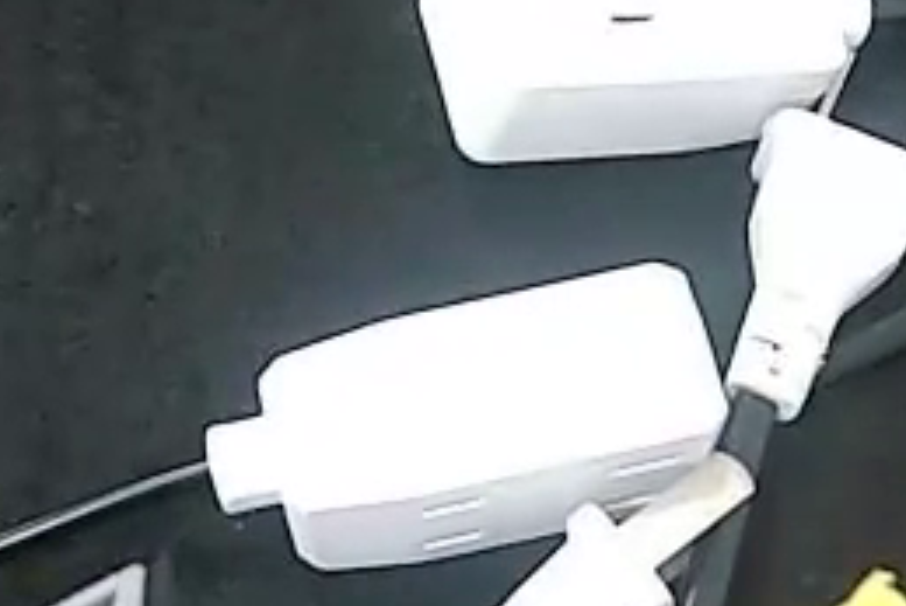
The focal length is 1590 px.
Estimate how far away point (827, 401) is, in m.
0.200
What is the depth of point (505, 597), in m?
0.191
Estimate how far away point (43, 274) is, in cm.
20.8
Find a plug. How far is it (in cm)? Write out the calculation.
Position in the image: (599, 22)
Opposite edges: (425, 29), (869, 29)
Span in the image = 869 - 425 = 444 px
Actual span ≈ 5.7 cm
Distance = focal length × actual span / span in the image = 1590 × 5.7 / 444 = 20.4 cm
